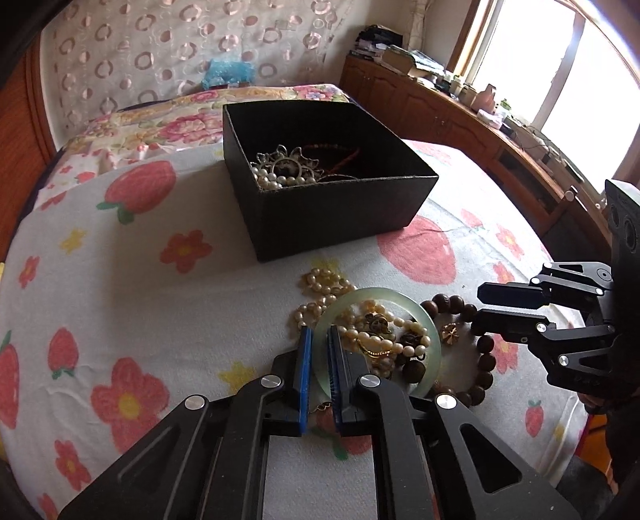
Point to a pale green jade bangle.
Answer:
(433, 340)

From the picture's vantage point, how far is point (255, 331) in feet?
0.414

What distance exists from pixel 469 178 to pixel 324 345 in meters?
0.330

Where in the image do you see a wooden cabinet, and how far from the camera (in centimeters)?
(459,119), 99.2 centimeters

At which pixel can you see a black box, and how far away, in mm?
(331,211), 135 mm

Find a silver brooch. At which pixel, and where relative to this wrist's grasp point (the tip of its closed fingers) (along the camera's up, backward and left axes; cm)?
[286, 161], offset (12.7, -6.0, 2.8)

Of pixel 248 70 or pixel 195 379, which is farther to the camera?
pixel 248 70

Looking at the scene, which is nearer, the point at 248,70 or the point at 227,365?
the point at 227,365

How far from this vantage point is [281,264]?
15.2cm

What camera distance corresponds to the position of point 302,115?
0.624 ft

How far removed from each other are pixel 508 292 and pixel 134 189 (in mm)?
311

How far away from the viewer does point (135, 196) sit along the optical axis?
15.8 centimetres

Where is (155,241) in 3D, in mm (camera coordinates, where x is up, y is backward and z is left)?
(21, -141, 113)

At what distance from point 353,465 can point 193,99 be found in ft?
4.371

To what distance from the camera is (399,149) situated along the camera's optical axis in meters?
0.172

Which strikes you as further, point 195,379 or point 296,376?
point 195,379

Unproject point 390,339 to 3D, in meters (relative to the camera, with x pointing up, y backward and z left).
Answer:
(-0.037, -0.127, -0.039)

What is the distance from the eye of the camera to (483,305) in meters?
0.170

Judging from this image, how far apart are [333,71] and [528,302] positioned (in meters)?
2.247

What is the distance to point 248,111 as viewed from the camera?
0.542 ft

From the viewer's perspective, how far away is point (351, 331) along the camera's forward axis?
0.126m
